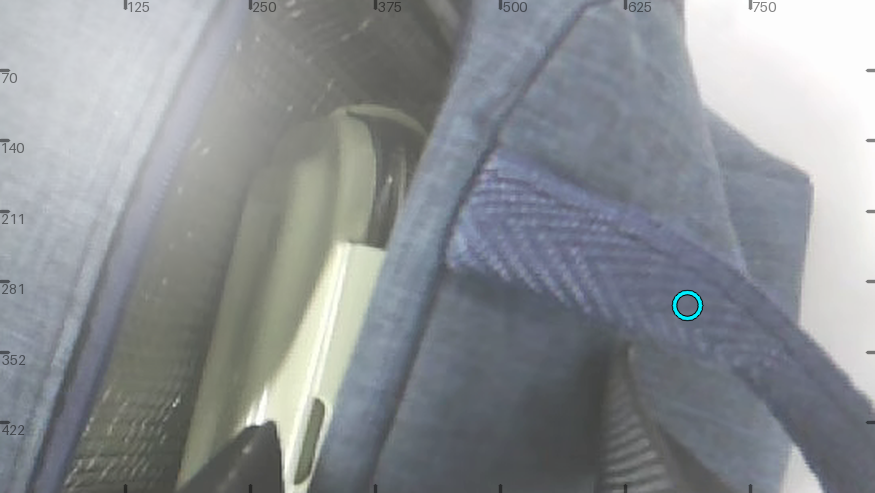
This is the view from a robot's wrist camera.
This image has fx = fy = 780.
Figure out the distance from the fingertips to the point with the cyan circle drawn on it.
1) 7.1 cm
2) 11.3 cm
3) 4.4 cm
3
